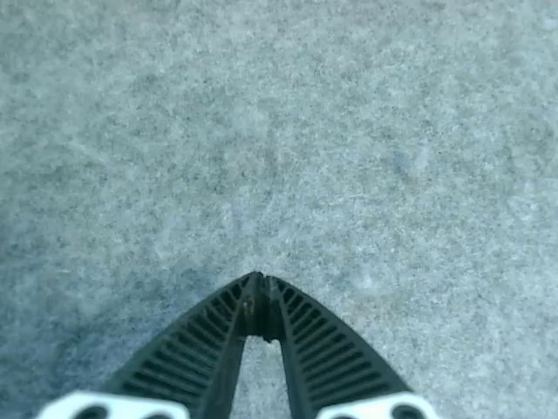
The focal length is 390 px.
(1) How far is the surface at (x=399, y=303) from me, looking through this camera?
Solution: 15.6 centimetres.
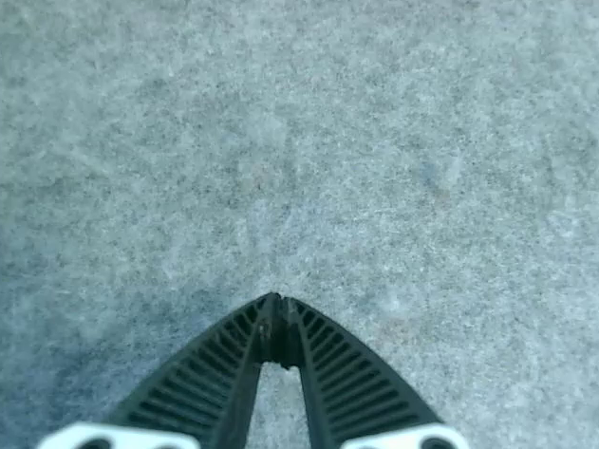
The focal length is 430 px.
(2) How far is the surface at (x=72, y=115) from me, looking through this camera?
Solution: 17.5 centimetres.
